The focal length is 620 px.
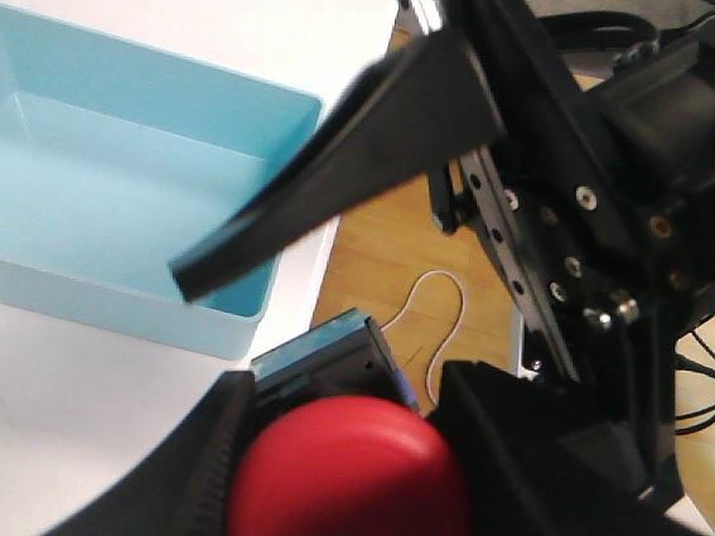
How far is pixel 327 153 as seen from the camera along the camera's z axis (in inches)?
6.03

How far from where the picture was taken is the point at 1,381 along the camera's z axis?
48.9 cm

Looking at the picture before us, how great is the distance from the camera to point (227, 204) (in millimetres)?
602

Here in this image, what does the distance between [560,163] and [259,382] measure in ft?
0.300

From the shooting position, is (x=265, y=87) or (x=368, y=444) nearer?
(x=368, y=444)

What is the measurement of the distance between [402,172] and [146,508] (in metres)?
0.098

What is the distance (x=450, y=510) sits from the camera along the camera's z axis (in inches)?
4.14

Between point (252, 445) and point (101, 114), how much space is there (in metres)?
0.596

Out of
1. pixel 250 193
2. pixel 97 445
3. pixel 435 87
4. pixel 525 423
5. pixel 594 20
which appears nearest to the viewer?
pixel 525 423

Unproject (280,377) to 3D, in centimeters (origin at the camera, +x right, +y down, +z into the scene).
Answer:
(-1.8, 2.6, 14.7)

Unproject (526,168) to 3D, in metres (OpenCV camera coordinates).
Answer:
(0.046, -0.027, 0.168)

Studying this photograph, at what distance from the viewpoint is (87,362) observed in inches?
20.02

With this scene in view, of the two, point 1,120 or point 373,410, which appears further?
point 1,120

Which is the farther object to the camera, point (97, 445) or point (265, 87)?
point (265, 87)

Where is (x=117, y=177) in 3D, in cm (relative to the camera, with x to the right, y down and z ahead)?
(-22.7, -8.6, 59.0)

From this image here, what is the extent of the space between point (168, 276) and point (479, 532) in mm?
490

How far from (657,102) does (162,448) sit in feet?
0.436

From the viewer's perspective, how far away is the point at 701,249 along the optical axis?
0.142m

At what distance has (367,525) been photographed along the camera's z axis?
104 mm

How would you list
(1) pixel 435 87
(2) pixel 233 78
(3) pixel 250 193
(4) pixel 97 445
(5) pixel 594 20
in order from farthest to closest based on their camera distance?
(3) pixel 250 193
(2) pixel 233 78
(4) pixel 97 445
(5) pixel 594 20
(1) pixel 435 87

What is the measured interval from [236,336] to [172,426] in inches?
3.64

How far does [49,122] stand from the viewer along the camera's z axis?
0.603 meters

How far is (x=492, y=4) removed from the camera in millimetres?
143
